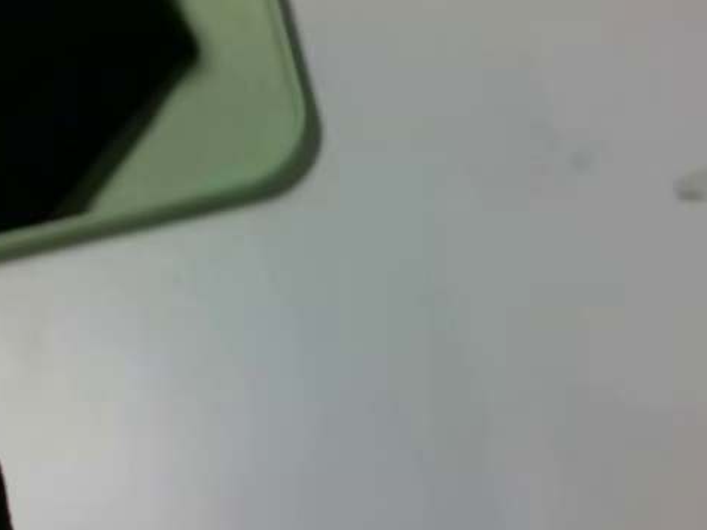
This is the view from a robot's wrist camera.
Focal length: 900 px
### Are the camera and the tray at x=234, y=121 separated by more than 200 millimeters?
Yes

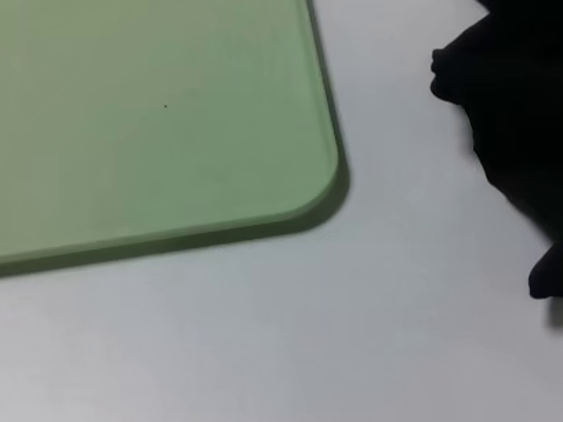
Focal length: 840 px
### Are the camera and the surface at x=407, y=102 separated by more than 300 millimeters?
Yes

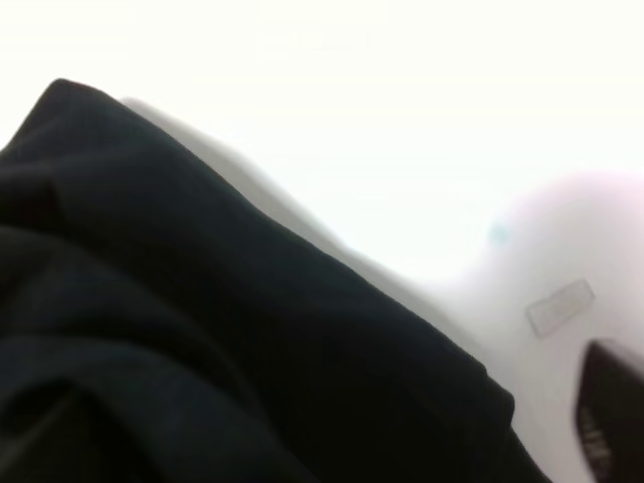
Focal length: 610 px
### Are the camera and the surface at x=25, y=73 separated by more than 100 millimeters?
Yes

